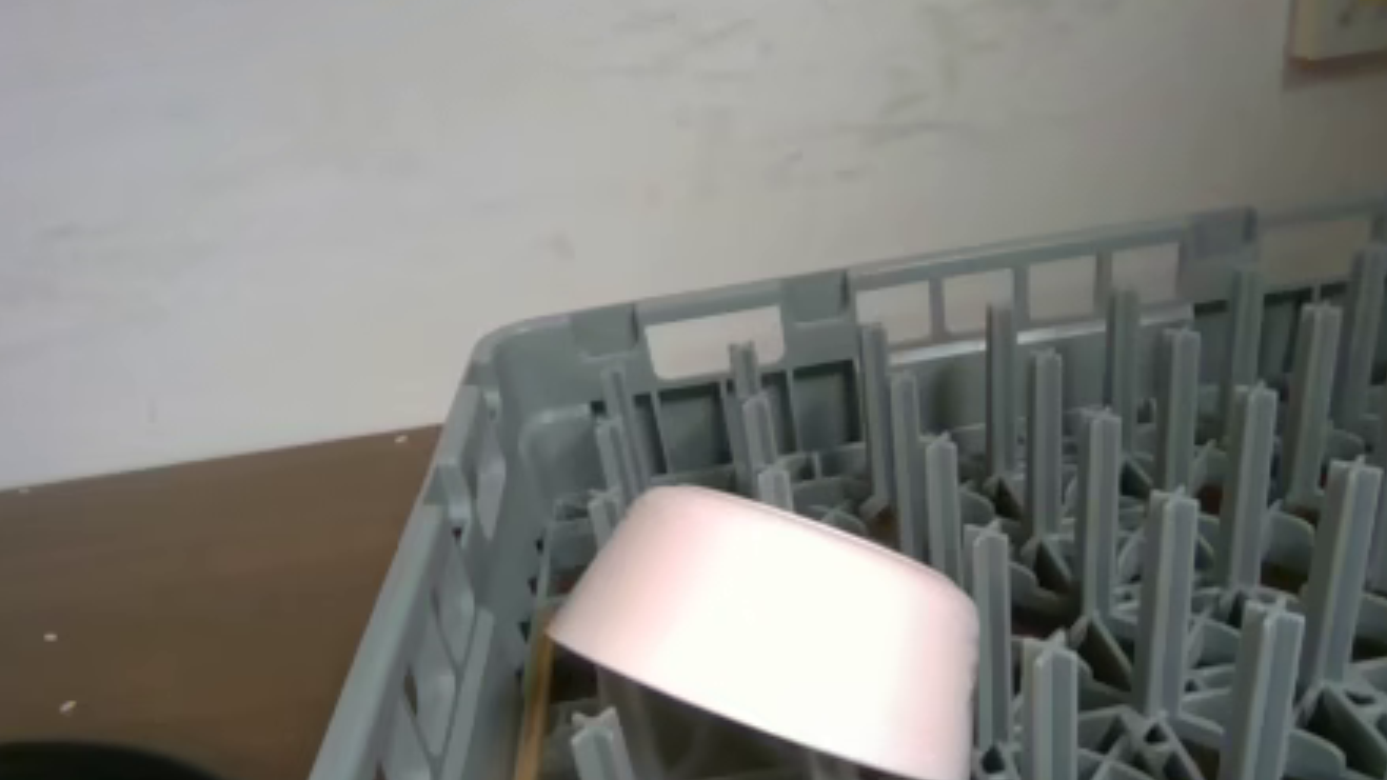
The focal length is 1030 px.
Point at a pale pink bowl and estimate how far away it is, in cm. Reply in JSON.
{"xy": [759, 614], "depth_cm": 23.6}
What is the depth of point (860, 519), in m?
0.457
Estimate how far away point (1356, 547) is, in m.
0.299
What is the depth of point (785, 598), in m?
0.238
